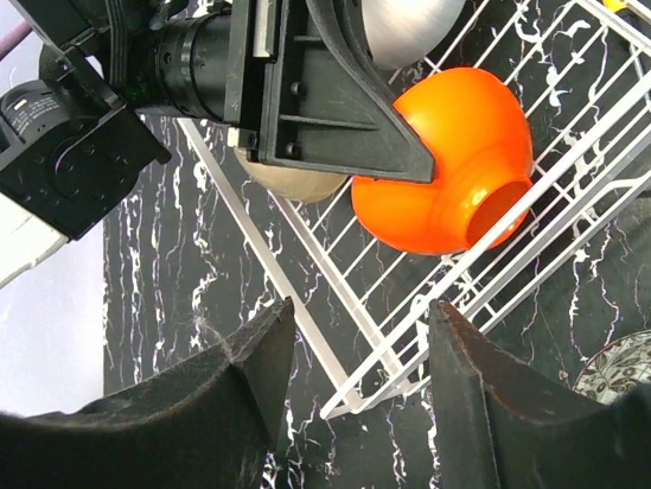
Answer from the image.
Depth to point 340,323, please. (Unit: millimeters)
473 millimeters.
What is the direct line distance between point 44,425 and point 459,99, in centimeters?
23.7 centimeters.
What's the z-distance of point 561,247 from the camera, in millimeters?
333 millimeters.
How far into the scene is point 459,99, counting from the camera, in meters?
0.247 meters.
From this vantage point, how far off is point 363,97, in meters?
0.247 meters.
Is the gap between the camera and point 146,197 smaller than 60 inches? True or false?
True.
